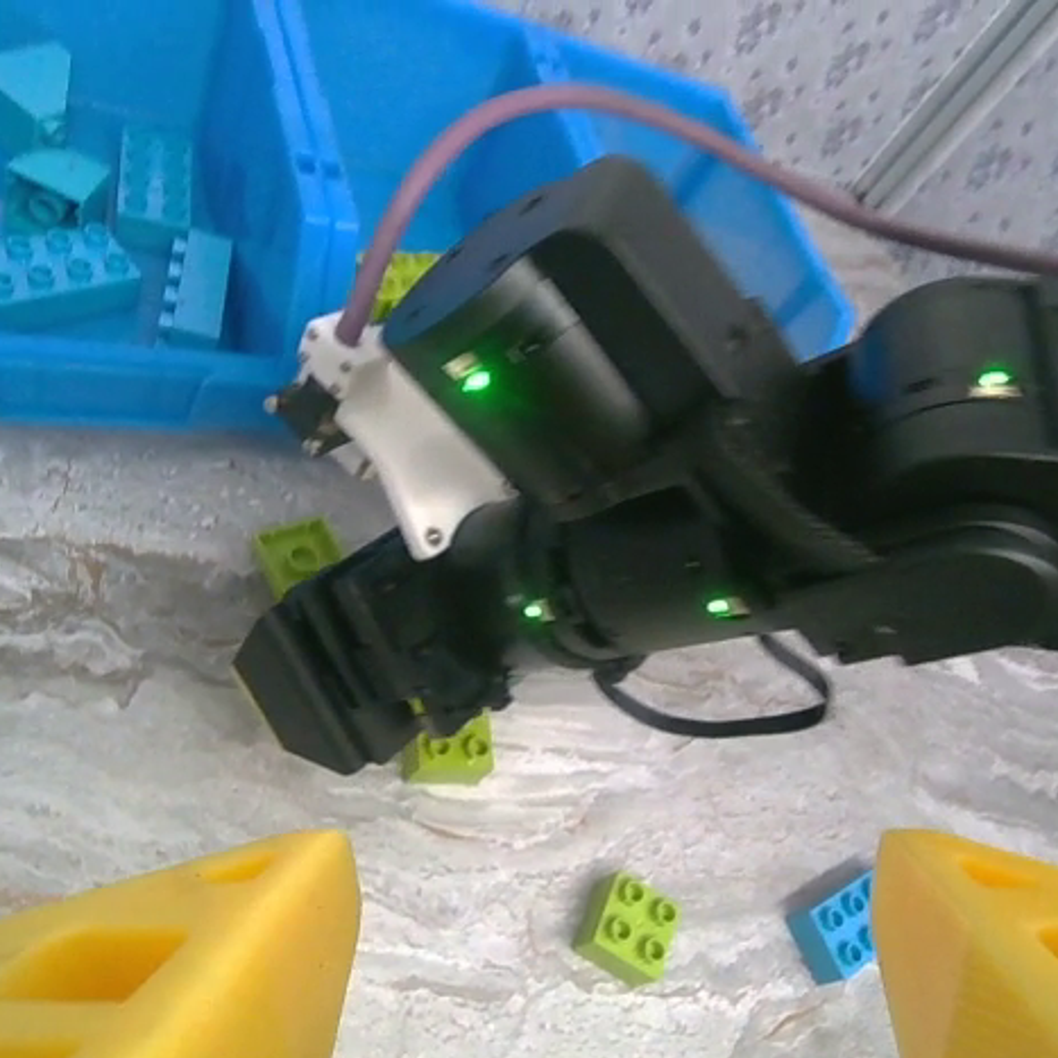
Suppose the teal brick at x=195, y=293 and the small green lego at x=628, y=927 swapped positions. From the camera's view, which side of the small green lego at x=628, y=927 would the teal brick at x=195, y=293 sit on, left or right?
right

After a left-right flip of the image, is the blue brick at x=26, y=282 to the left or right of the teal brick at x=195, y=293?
right

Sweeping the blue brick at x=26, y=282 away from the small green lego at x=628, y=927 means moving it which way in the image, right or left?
left

